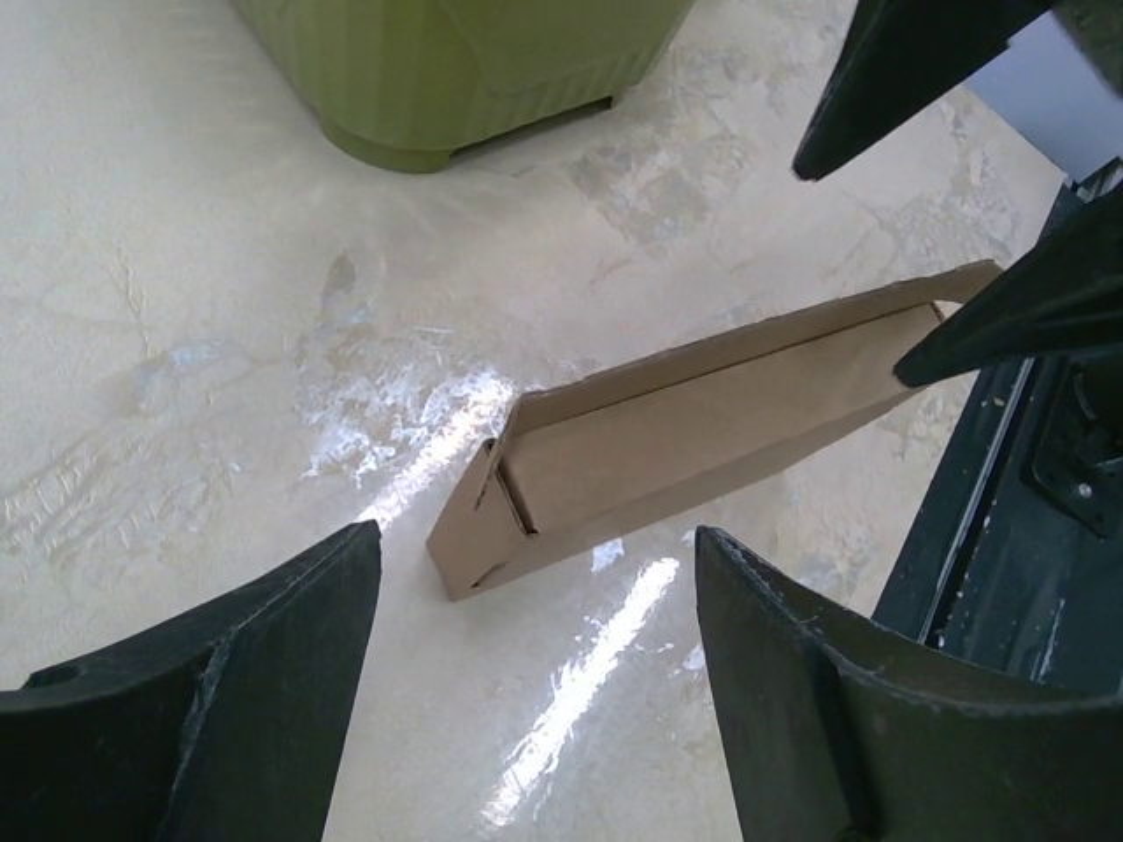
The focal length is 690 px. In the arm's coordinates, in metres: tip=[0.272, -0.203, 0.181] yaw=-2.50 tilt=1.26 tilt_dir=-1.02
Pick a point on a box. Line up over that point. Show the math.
Box: at (606, 455)
Spot straight below the gripper: (445, 632)
Offset right in the image ≈ 0.030 m
Offset up in the image ≈ 0.036 m
Image right, in the arm's axes = (cos(yaw), sin(yaw)) = (cos(-2.50), sin(-2.50)) = (-0.801, -0.598)
Image up, in the arm's axes = (-sin(yaw), cos(yaw)) = (0.598, -0.801)
Move = offset right * image right + offset up * image up = 0.030 * (-0.801, -0.598) + 0.036 * (0.598, -0.801) = (-0.003, -0.047) m
New position = tip + move = (0.272, -0.203) + (-0.003, -0.047) = (0.269, -0.250) m
Length of the move = sqrt((-0.003)^2 + (-0.047)^2) = 0.047 m
Lined up to begin with (within 0.02 m)? 0.047 >= 0.02, so no
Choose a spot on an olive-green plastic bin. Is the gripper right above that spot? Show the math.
Olive-green plastic bin: at (407, 79)
Spot straight below the gripper: (445, 632)
Offset right in the image ≈ -0.042 m
Offset up in the image ≈ 0.229 m
Image right, in the arm's axes = (cos(yaw), sin(yaw)) = (cos(-2.50), sin(-2.50)) = (-0.801, -0.598)
Image up, in the arm's axes = (-sin(yaw), cos(yaw)) = (0.598, -0.801)
Move = offset right * image right + offset up * image up = -0.042 * (-0.801, -0.598) + 0.229 * (0.598, -0.801) = (0.171, -0.158) m
New position = tip + move = (0.272, -0.203) + (0.171, -0.158) = (0.443, -0.361) m
Length of the move = sqrt(0.171^2 + (-0.158)^2) = 0.233 m
Lined up (within 0.02 m)? 0.233 >= 0.02, so no
